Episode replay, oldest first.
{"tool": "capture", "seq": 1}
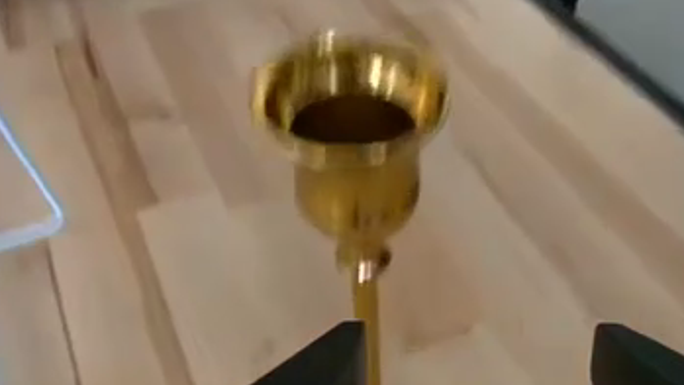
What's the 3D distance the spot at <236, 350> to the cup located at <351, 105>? About 19.5 cm
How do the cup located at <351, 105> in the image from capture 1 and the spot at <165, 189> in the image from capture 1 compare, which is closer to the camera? The cup located at <351, 105> in the image from capture 1
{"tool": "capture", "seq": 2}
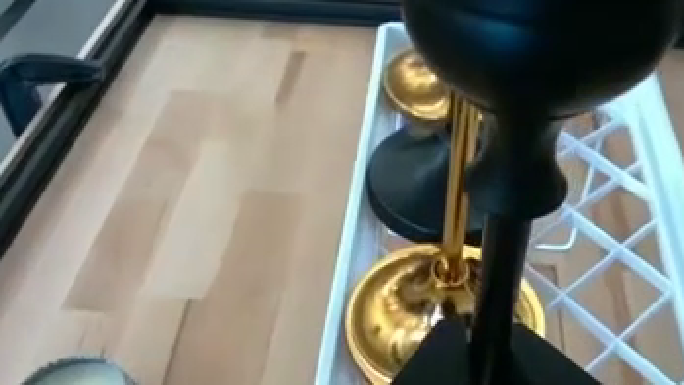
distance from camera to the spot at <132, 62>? About 58.8 cm
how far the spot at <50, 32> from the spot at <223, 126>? About 207.3 cm
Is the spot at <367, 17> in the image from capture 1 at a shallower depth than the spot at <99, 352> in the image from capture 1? No
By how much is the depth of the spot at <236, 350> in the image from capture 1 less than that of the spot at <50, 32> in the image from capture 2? 204.0 cm
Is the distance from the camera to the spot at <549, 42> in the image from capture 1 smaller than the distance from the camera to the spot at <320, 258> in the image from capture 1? No
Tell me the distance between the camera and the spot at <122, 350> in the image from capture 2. About 37.8 cm
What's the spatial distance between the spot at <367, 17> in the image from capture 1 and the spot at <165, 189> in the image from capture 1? About 20.7 cm
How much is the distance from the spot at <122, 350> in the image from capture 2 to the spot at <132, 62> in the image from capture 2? About 29.8 cm
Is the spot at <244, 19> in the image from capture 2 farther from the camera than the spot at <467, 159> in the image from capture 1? Yes
